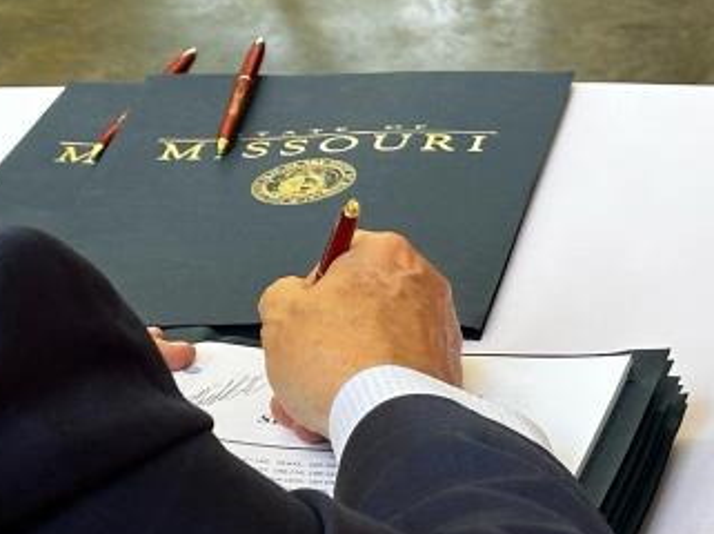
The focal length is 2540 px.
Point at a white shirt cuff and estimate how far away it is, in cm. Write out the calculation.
Position in the image: (405, 386)
Edges: (336, 397), (539, 428)
Size in pixels = sqrt((539 - 336)^2 + (428 - 397)^2) = 205 px
Actual size ≈ 10.5 cm
Distance from the camera = focal length * actual size / size in pixels = 2540 * 10.5 / 205 = 130.1 cm
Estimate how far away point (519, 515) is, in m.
1.19
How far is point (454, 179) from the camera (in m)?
1.57
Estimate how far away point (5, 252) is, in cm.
98.1
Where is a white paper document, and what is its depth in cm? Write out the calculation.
Position in the image: (490, 379)
Edges: (192, 401), (615, 397)
Size in pixels = sqrt((615 - 192)^2 + (401 - 397)^2) = 423 px
Actual size ≈ 22.8 cm
Distance from the camera = focal length * actual size / size in pixels = 2540 * 22.8 / 423 = 136.9 cm
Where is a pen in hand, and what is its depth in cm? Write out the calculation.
Position in the image: (339, 236)
Edges: (319, 279), (357, 201)
Size in pixels = sqrt((357 - 319)^2 + (279 - 201)^2) = 87 px
Actual size ≈ 4.8 cm
Distance from the camera = focal length * actual size / size in pixels = 2540 * 4.8 / 87 = 140.1 cm
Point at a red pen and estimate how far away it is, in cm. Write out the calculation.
Position in the image: (241, 96)
Edges: (219, 154), (259, 36)
Size in pixels = sqrt((259 - 219)^2 + (154 - 36)^2) = 125 px
Actual size ≈ 8.2 cm
Distance from the camera = focal length * actual size / size in pixels = 2540 * 8.2 / 125 = 166.6 cm
